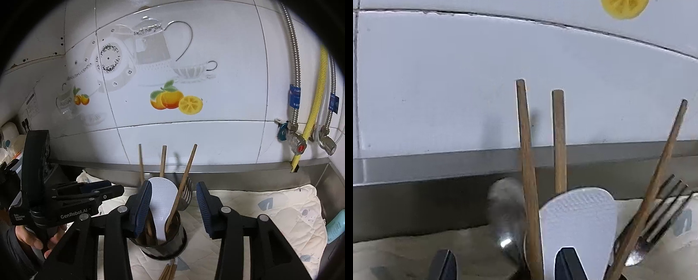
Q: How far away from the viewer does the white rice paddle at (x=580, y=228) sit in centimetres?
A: The depth of the white rice paddle at (x=580, y=228) is 19.0 cm.
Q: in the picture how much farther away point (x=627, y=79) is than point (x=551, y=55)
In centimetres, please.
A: Relative to point (x=551, y=55), point (x=627, y=79) is further back by 4.6 cm.
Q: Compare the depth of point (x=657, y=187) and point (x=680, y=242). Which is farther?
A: Of the two, point (x=657, y=187) and point (x=680, y=242), the farther is point (x=680, y=242).
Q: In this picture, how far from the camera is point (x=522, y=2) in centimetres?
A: The z-distance from the camera to point (x=522, y=2) is 19.3 cm.
